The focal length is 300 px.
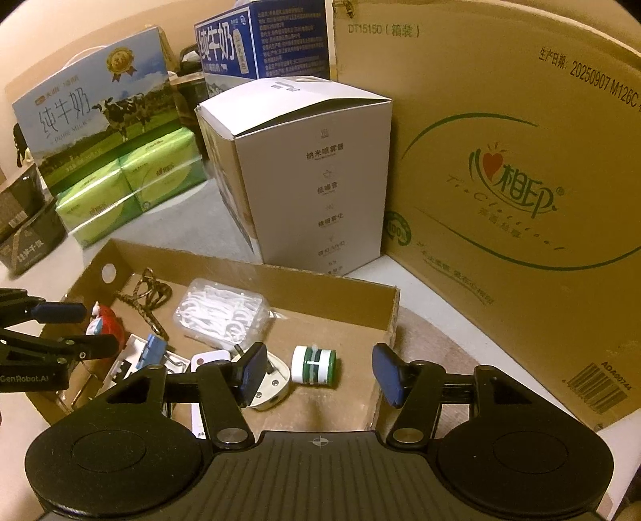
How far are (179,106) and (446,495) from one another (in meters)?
0.590

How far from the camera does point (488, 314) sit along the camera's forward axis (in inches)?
9.67

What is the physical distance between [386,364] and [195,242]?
343mm

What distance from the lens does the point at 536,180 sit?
0.484 ft

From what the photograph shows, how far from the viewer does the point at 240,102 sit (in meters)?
0.207

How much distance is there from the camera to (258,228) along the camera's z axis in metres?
0.224

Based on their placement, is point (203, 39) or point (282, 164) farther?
point (203, 39)

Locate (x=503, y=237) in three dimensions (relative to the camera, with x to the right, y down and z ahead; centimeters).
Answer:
(13.7, -3.0, 19.4)

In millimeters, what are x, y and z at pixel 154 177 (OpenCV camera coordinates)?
(-270, -162, 413)

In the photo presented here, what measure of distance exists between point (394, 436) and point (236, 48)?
37.9 cm

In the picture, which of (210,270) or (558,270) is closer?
(558,270)

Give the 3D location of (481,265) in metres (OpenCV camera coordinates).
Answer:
(0.135, -0.010, 0.227)

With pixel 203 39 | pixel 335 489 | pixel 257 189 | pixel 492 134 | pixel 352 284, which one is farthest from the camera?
pixel 203 39

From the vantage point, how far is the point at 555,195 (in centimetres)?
14.0

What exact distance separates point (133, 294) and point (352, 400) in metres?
0.275

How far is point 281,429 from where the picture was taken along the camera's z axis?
0.724ft

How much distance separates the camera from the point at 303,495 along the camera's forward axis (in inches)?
1.63

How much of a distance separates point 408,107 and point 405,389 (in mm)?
210

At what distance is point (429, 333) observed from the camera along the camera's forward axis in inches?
10.63

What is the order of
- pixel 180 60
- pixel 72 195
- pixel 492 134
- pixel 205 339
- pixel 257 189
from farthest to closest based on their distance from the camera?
1. pixel 180 60
2. pixel 72 195
3. pixel 205 339
4. pixel 257 189
5. pixel 492 134

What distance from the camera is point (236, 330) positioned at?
256 millimetres

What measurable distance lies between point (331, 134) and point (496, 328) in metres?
0.223

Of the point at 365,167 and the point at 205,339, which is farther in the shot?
the point at 205,339
